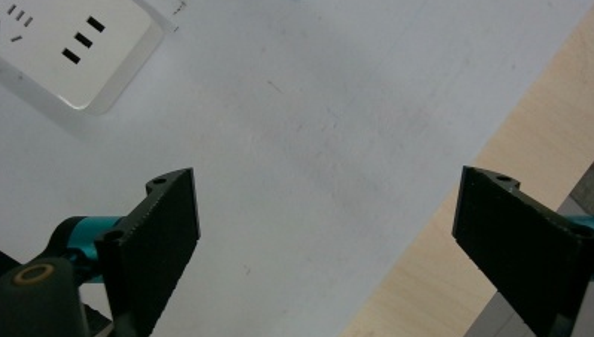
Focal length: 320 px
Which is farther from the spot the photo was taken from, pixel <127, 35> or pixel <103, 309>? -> Pixel <103, 309>
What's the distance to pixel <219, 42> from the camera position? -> 25.9 centimetres
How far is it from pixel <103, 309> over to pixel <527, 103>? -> 41.9 centimetres
